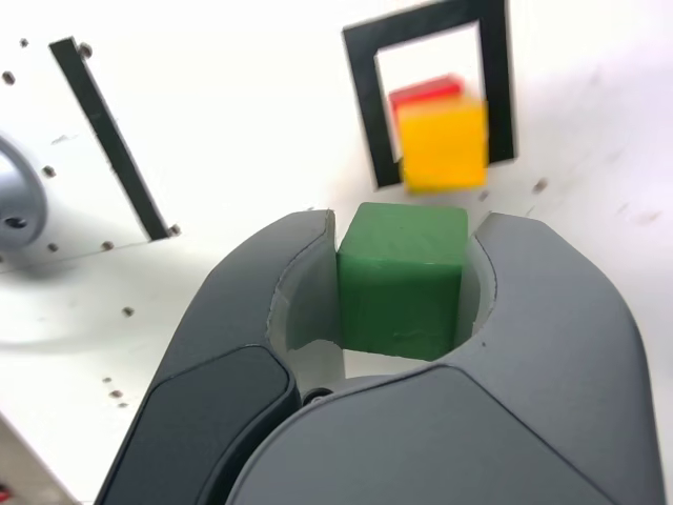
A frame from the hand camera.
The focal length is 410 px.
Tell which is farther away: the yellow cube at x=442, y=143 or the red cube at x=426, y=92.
the red cube
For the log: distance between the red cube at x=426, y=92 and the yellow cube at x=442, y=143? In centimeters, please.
around 4.9 centimeters
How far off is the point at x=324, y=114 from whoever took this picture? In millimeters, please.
around 275 millimeters
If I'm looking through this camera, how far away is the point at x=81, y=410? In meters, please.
around 0.446 meters
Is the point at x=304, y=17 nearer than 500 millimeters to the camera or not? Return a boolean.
true
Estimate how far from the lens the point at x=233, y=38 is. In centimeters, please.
around 25.8 centimeters
